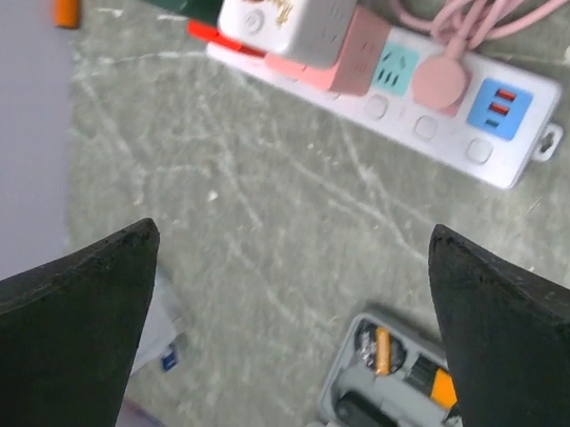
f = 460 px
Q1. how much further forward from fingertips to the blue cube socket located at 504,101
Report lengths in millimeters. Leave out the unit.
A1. 153

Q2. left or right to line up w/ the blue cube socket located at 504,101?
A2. right

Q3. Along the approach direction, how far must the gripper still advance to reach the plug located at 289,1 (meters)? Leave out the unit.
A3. 0.149

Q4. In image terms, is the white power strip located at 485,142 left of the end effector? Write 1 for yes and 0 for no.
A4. 0

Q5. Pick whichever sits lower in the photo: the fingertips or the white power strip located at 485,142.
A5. the fingertips

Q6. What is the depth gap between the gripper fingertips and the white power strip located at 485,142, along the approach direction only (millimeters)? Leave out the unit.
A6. 138

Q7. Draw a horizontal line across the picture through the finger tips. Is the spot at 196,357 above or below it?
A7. below

